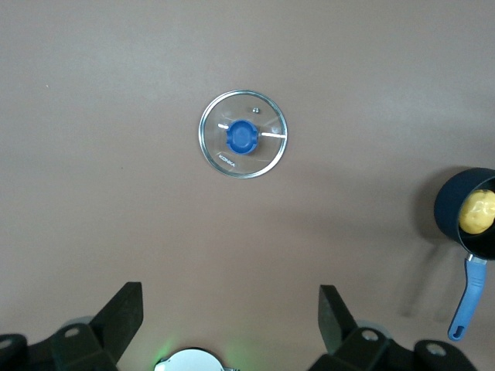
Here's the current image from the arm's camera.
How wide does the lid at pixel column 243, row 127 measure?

Approximately 17.1 cm.

